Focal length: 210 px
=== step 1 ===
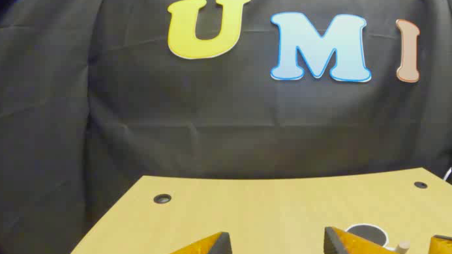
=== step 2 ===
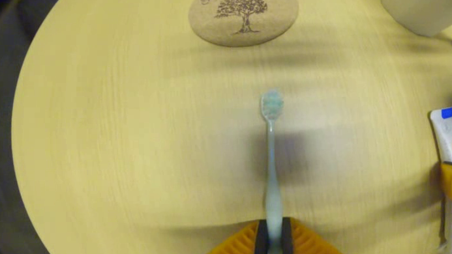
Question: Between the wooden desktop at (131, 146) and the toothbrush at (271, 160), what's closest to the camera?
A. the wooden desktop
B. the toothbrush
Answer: B

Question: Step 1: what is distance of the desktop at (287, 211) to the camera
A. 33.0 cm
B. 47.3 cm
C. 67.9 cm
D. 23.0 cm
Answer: B

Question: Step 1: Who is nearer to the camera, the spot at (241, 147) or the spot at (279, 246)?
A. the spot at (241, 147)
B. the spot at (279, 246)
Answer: B

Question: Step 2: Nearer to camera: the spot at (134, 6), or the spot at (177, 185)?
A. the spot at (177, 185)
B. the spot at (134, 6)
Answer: A

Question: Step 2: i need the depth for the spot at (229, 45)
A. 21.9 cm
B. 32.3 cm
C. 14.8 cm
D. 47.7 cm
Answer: C

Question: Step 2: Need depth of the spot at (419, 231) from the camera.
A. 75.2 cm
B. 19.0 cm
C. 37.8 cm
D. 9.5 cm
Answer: D

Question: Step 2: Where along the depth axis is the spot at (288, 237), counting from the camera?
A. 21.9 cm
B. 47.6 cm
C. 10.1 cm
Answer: C

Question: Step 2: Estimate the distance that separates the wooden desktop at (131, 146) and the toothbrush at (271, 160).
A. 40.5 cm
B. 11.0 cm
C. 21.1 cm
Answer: B

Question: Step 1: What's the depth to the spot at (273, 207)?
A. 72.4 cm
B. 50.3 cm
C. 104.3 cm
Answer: B

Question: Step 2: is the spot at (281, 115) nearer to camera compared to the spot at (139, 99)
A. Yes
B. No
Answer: A

